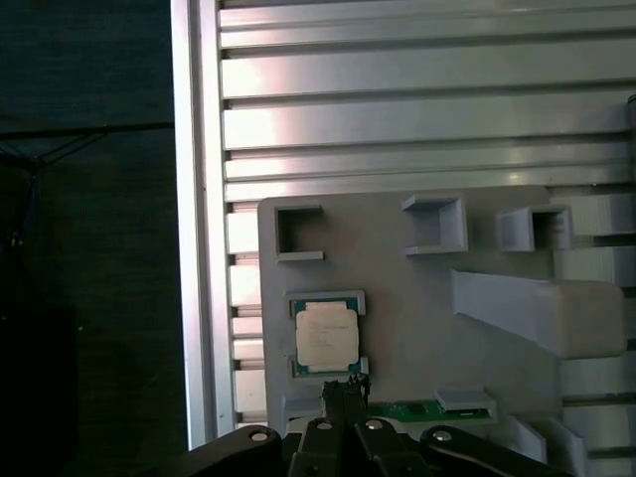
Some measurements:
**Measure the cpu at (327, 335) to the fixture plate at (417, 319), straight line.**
About 7.0 cm

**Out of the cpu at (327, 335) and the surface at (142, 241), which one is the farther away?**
The surface at (142, 241)

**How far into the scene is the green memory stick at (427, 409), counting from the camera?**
About 27.5 cm

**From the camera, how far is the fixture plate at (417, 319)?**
About 29.1 cm

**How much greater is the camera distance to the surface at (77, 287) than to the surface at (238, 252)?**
About 85.1 cm

